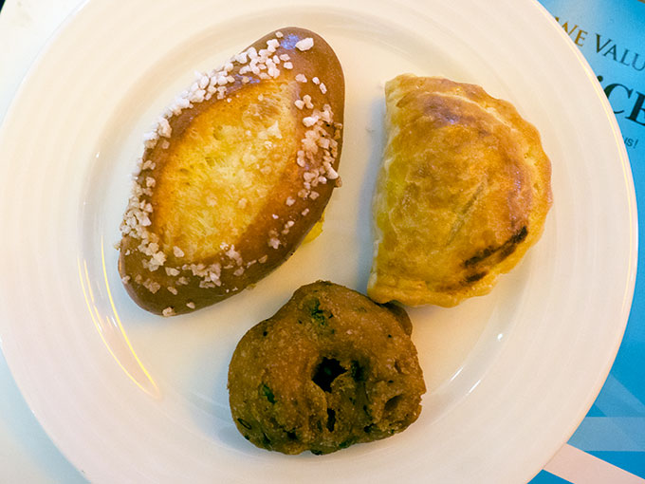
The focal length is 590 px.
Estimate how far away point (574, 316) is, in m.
0.219
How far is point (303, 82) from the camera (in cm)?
20.4
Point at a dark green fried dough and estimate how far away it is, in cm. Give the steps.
Location: (325, 374)
Edges: (230, 399), (414, 349)
Size in pixels = sqrt((414 - 230)^2 + (399 - 349)^2) = 191 px
True size: about 6.5 cm
Depth = focal length * true size / size in pixels = 590 * 6.5 / 191 = 20.1 cm
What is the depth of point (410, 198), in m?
0.205
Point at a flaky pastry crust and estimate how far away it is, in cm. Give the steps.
Location: (454, 192)
Edges: (435, 304), (471, 85)
Size in pixels = sqrt((471 - 435)^2 + (304 - 85)^2) = 222 px
True size: about 7.6 cm
Depth = focal length * true size / size in pixels = 590 * 7.6 / 222 = 20.2 cm
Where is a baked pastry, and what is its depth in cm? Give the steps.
Location: (235, 173)
Edges: (147, 309), (321, 39)
Size in pixels = sqrt((321 - 147)^2 + (309 - 39)^2) = 321 px
True size: about 10.9 cm
Depth = focal length * true size / size in pixels = 590 * 10.9 / 321 = 20.0 cm
